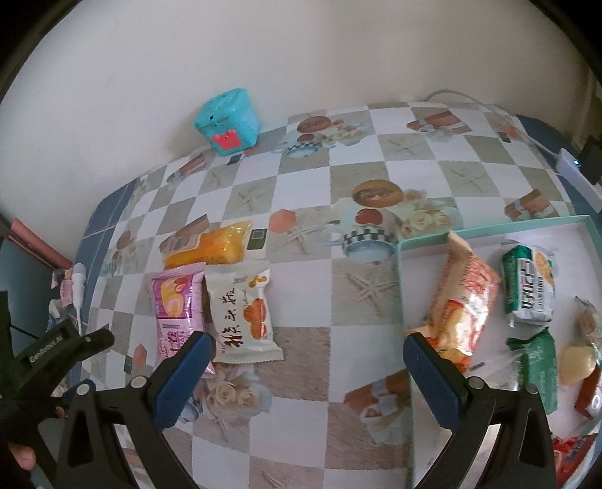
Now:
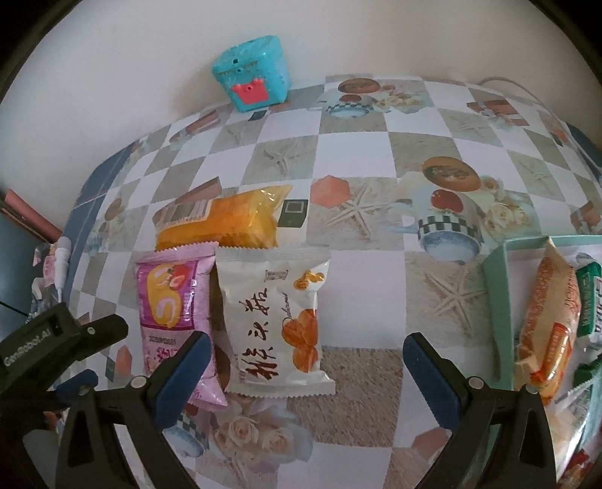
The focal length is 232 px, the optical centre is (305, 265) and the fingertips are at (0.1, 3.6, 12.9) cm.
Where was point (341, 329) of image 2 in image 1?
[286, 315]
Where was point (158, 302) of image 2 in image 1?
[169, 302]
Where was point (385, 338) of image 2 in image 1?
[317, 319]
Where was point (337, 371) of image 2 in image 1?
[284, 344]
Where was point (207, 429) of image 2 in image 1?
[201, 395]
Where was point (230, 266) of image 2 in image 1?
[213, 276]
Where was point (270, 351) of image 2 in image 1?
[238, 327]
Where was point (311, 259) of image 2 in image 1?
[259, 268]
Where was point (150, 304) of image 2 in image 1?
[163, 303]
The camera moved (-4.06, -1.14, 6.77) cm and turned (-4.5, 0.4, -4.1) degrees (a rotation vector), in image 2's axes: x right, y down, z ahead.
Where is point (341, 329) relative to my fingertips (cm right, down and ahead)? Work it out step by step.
In image 1: (286, 315)
Lens distortion: small
With the camera's turn undone = (286, 315) rotated by (4.5, -0.4, 4.1) degrees = (282, 295)
Parallax in x = 282 - 341 = -59 px
Pixels from centre = 282 - 305 = -23 px
Depth = (focal length * move right - pixels from centre * move ahead) / parallax = (232 * (-4.06) - (-23) * 6.77) / (-59) = (-941.92 - (-155.71)) / (-59) = -786.21 / (-59) = 13.3 cm
Right of the camera = (x - centre x) * depth / focal length = (341 - 305) * 13.3 / 232 = 2.1 cm
Down from the camera = (y - centre y) * depth / focal length = (329 - 265) * 13.3 / 232 = 3.7 cm
Offset = (right, down, depth) - fingertips = (2.1, 3.7, 13.3) - (0.1, 3.6, 12.9) = (2.0, 0.1, 0.4) cm
Between the fingers? maybe
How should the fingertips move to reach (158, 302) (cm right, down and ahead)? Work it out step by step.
In image 1: (169, 302)
Lens distortion: large, but it has little effect on this depth
With the camera's turn undone = (169, 302) rotated by (4.5, -0.4, 4.1) degrees = (166, 274)
Parallax in y = 274 - 302 = -28 px
Pixels from centre = 274 - 265 = 9 px
Depth = (focal length * move down - pixels from centre * move ahead) / parallax = (232 * (-1.14) - 9 * 6.77) / (-28) = (-264.48 - 60.93) / (-28) = -325.41 / (-28) = 11.6 cm
Right of the camera: about -8.6 cm
Down from the camera: about 2.2 cm
Offset = (right, down, depth) - fingertips = (-8.6, 2.2, 11.6) - (0.1, 3.6, 12.9) = (-8.7, -1.4, -1.3) cm
Between the fingers? no
